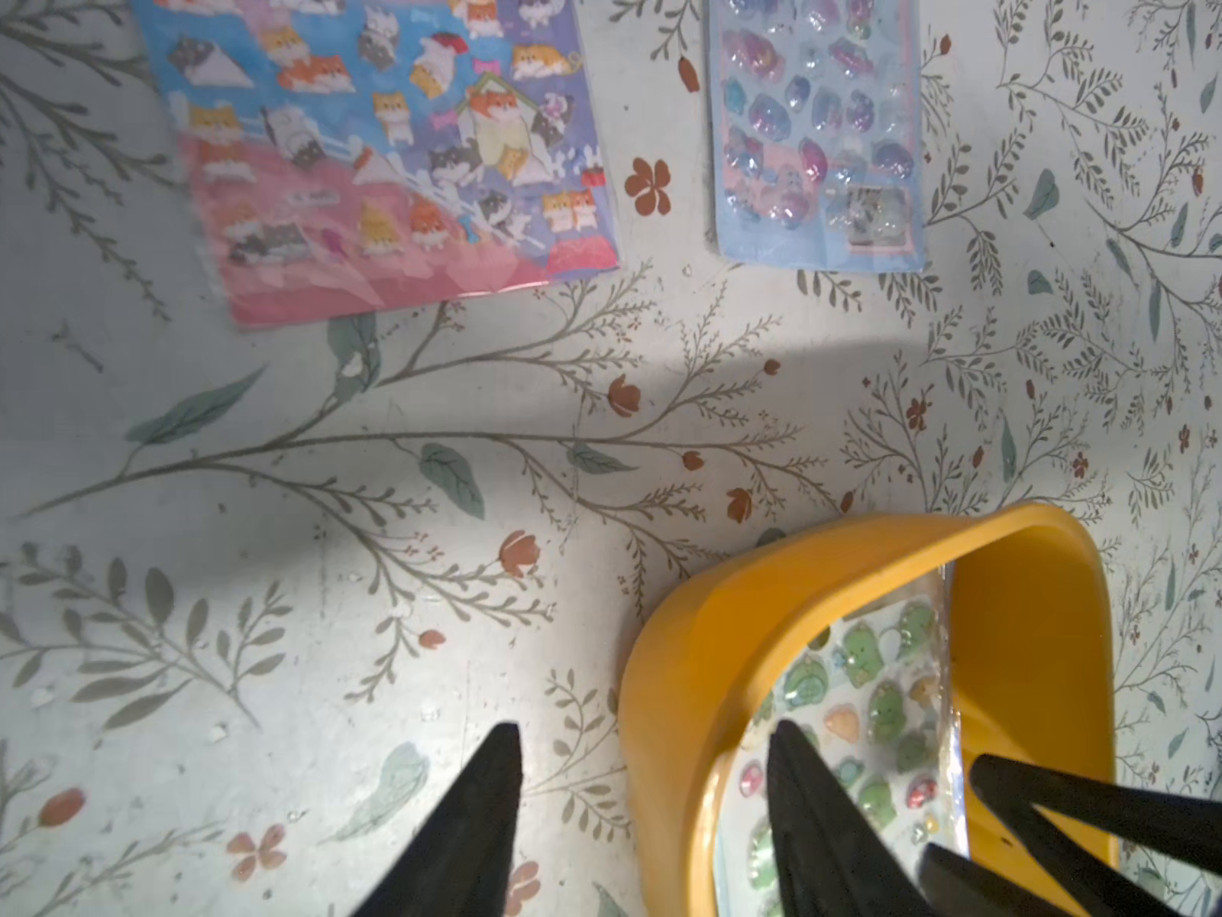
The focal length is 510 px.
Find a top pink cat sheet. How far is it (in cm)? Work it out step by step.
Location: (389, 144)
Edges: (188, 165), (590, 107)
Apparent size = sqrt((590 - 188)^2 + (165 - 107)^2) = 406 px
Physical size: about 9.5 cm
Depth = focal length * physical size / apparent size = 510 * 9.5 / 406 = 11.9 cm
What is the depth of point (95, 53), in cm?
10.1
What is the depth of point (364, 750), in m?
0.131
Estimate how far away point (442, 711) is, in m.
0.139
